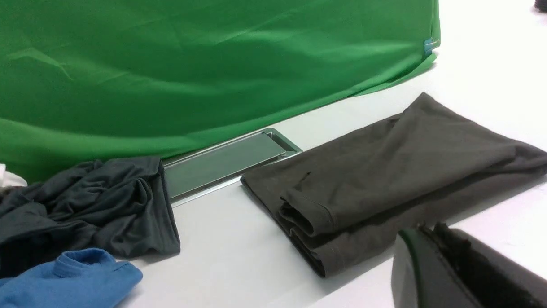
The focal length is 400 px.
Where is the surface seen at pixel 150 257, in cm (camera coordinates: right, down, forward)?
(-14.5, 12.2, 48.2)

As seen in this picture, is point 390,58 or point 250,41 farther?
point 390,58

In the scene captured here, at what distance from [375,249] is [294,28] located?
417mm

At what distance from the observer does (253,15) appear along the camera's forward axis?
64.6cm

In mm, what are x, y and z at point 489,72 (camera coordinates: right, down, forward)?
(419, -159, 788)

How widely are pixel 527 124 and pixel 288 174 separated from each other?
36.8 cm

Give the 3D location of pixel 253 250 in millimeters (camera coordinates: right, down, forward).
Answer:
(-23, 111, 465)

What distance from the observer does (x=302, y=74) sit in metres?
0.724

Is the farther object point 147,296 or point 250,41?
point 250,41

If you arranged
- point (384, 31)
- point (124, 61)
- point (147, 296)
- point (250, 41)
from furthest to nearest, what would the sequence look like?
point (384, 31)
point (250, 41)
point (124, 61)
point (147, 296)

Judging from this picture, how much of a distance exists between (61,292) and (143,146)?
11.32 inches

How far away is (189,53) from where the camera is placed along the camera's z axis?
62.3 cm

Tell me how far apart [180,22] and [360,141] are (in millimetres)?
320

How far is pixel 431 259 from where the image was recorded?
0.319 feet

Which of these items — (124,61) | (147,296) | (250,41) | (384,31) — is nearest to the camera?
(147,296)

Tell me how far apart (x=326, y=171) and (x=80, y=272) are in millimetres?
303

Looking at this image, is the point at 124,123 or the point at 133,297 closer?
the point at 133,297

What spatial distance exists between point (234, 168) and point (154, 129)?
0.144 m

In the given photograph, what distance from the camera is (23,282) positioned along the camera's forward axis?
391 mm

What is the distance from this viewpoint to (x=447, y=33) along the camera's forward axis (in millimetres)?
1014

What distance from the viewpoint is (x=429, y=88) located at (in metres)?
0.764

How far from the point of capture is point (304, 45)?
27.80 inches

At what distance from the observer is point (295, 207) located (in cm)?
44.5
